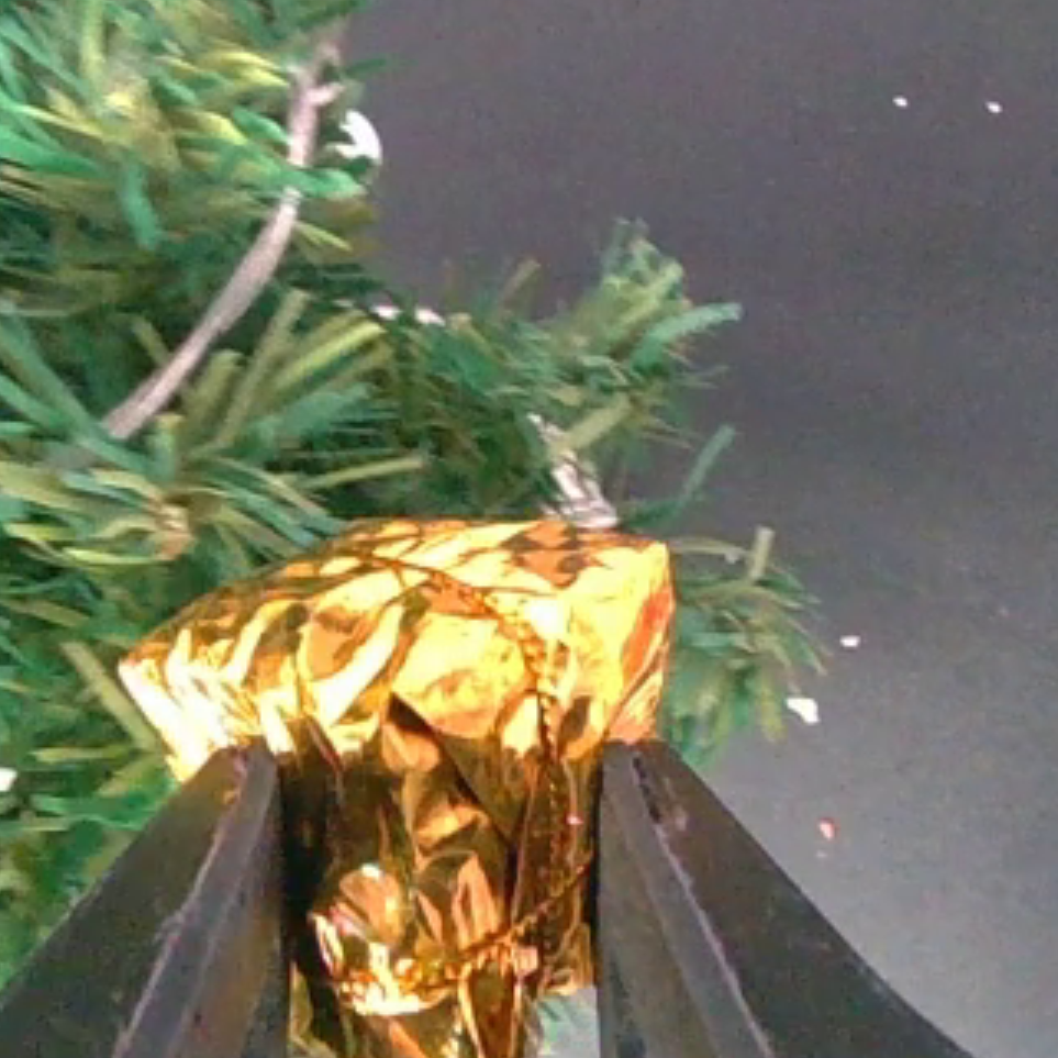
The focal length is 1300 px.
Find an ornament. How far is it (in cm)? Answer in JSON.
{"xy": [436, 677], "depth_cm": 8.6}
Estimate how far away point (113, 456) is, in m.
0.112
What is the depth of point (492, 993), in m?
0.082
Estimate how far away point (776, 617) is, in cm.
14.7
